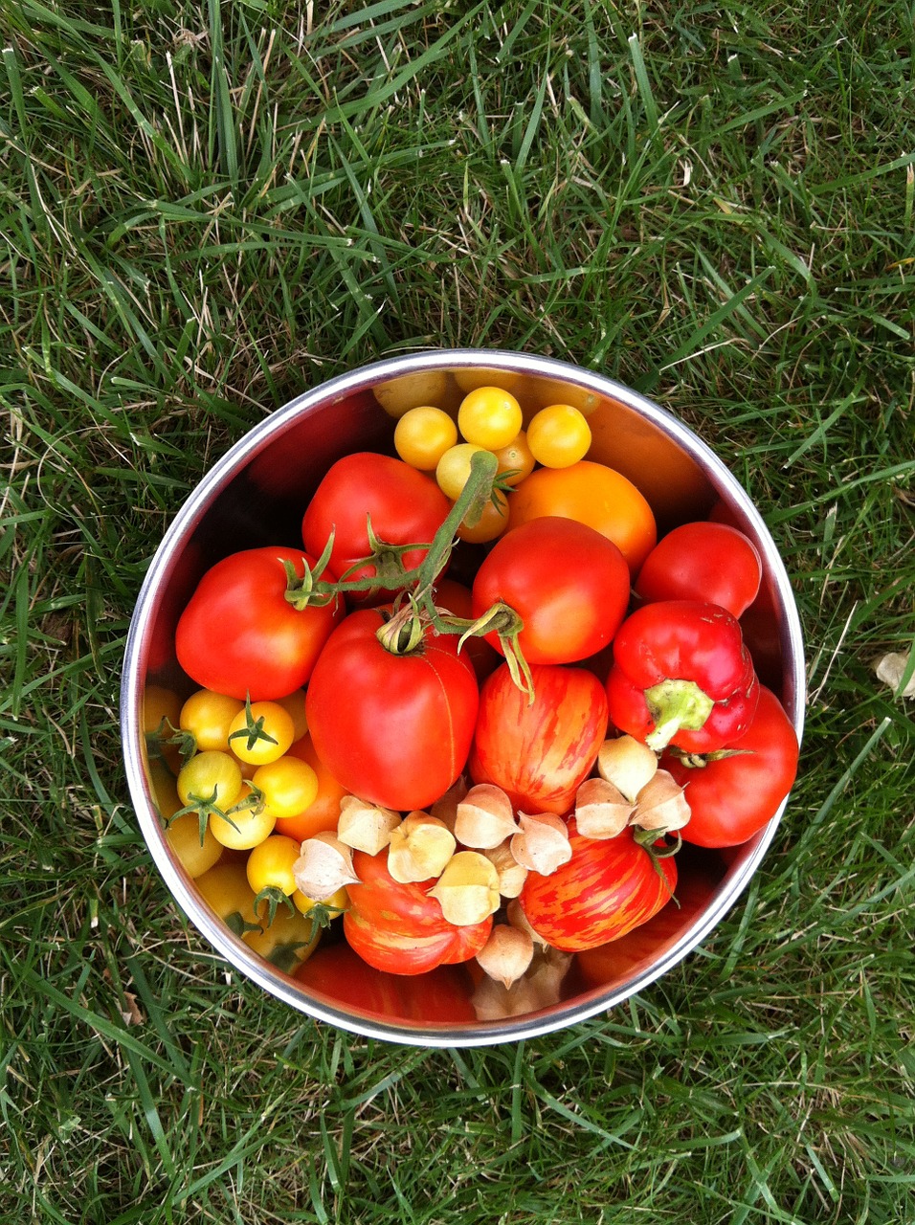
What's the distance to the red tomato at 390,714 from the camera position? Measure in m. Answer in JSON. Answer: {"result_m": 0.514}
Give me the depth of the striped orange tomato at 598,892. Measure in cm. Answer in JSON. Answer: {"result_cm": 54.1}
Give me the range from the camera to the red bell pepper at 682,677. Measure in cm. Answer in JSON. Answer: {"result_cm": 52.0}
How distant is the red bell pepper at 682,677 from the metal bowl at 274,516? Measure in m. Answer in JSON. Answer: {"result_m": 0.181}
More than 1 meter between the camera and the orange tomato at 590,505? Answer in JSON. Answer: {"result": false}
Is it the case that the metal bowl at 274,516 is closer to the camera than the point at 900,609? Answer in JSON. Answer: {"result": true}
